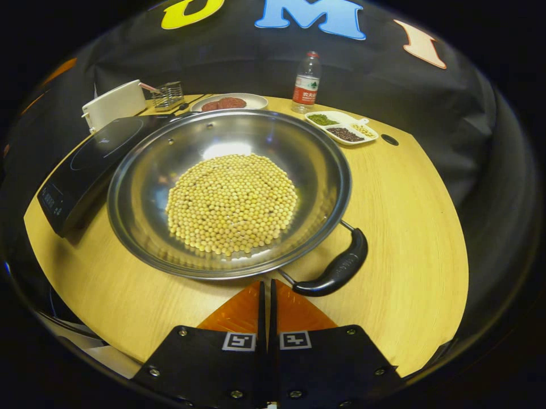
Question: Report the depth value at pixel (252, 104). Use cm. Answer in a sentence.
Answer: The z-distance from the camera to pixel (252, 104) is 44.9 centimetres.

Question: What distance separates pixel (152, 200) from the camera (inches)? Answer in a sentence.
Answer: Looking through the camera, pixel (152, 200) is about 7.7 inches away.

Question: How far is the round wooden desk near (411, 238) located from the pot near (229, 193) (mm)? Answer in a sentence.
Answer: The 3D distance between the round wooden desk near (411, 238) and the pot near (229, 193) comes to 274 millimetres.

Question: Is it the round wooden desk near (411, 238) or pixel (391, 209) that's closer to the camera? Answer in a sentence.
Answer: Between the round wooden desk near (411, 238) and pixel (391, 209), the one more in the foreground is the round wooden desk near (411, 238).

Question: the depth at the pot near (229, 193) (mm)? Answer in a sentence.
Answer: The distance between the lens and the pot near (229, 193) is 224 millimetres.

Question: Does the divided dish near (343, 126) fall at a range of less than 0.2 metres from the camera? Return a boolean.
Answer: False

